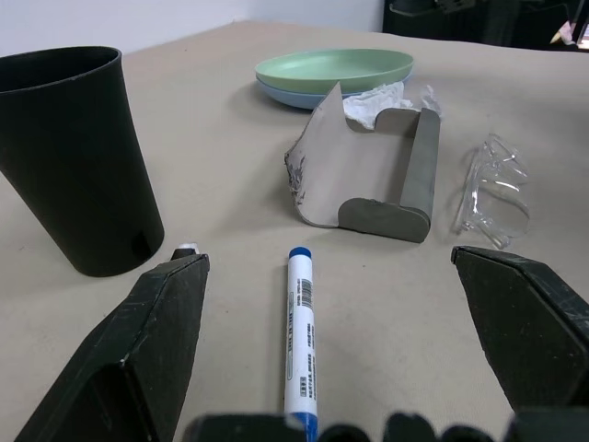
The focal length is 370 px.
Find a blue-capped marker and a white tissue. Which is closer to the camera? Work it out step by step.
Blue-capped marker: at (301, 375), depth ≈ 15.1 cm
White tissue: at (363, 108), depth ≈ 34.0 cm
Comparison: 15.1 < 34.0
Answer: blue-capped marker
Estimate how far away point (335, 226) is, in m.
0.23
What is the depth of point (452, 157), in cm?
28.6
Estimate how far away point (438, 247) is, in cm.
21.3
